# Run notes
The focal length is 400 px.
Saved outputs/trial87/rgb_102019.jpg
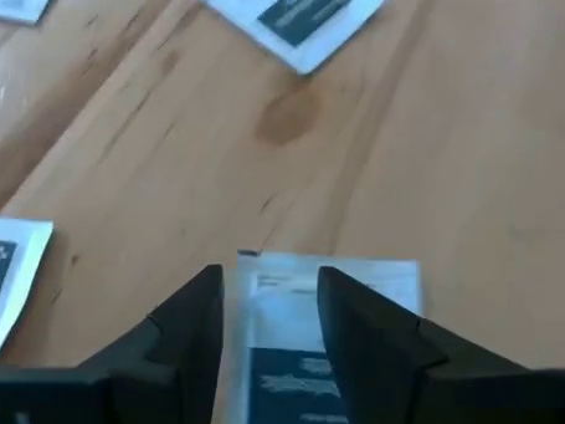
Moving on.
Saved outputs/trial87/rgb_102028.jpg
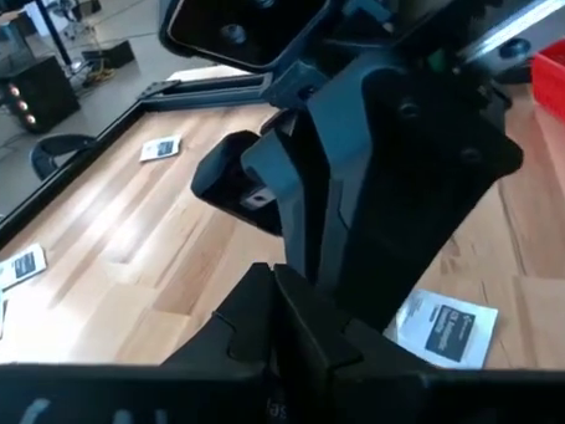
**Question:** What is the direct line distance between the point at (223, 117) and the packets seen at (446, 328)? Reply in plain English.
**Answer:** Straight line: 445 mm.

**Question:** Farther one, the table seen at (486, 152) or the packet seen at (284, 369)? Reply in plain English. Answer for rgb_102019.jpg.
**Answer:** I'd go with the table.

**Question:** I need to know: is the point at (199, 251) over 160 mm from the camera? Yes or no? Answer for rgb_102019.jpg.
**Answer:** No

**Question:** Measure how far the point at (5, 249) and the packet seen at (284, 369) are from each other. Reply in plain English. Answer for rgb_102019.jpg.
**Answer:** Estimated: 90 mm.

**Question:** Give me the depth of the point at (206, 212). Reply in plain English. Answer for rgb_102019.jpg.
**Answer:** It's 127 mm away.

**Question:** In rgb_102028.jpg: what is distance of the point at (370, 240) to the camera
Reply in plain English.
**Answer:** The depth is 111 mm.

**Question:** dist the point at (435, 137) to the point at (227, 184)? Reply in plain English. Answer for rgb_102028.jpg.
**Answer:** Best guess: 101 mm.

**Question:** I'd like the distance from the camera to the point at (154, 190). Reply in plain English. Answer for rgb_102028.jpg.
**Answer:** Close to 471 mm.

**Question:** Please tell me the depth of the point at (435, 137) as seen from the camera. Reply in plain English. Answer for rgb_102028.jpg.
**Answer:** 119 mm or so.

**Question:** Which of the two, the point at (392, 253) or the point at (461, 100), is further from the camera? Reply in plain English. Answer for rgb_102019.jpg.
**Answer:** Farther: the point at (461, 100)

